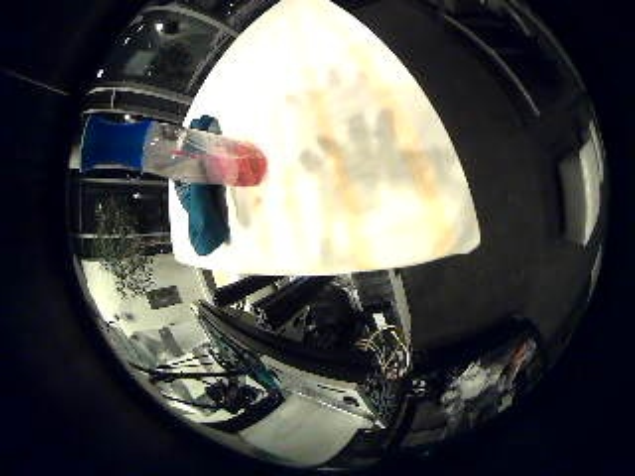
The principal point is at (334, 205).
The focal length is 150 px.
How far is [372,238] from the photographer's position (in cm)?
12.8

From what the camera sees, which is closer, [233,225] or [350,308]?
[233,225]

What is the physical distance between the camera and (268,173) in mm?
184

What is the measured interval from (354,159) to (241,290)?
0.463m

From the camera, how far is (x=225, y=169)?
13.0cm

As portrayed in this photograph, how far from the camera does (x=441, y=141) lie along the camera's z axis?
10.7 centimetres

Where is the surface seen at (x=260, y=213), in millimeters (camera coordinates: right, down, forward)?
(-110, 23, 188)

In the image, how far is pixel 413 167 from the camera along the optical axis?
0.382 ft

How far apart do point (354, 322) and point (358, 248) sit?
47.2 centimetres

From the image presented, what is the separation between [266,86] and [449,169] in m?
0.294

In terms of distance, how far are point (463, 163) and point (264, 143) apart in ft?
0.766

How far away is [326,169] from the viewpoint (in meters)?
0.148

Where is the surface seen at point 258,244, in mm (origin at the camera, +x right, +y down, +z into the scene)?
(-118, 70, 190)

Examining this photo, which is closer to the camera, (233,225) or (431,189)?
(431,189)

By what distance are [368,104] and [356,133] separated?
0.115ft

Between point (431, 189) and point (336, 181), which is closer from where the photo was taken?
point (431, 189)

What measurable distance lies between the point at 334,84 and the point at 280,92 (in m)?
0.094

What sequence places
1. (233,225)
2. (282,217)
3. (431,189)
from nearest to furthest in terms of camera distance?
1. (431,189)
2. (282,217)
3. (233,225)

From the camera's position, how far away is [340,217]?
0.141 metres

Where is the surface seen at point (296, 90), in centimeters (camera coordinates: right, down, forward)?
(-6.1, -14.7, 17.2)

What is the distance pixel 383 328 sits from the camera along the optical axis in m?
0.381

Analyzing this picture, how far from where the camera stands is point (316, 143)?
6.08 inches

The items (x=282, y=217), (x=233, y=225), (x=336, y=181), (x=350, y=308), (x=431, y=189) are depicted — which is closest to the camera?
(x=431, y=189)
